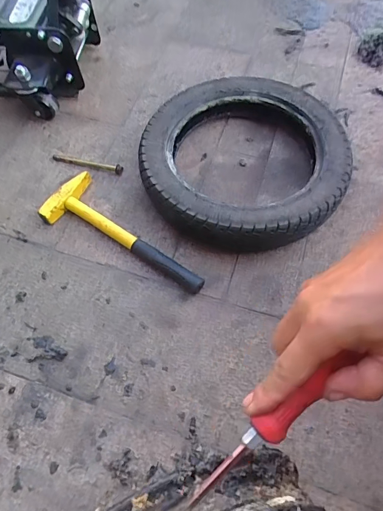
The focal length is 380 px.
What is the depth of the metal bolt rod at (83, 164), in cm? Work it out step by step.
Opposite edges: (52, 155), (123, 171)
True span ≈ 13.9 cm
Span in pixels = √((123 - 52)² + (171 - 155)²) = 73 px
Depth = focal length · true span / span in pixels = 380 · 13.9 / 73 = 72.4 cm
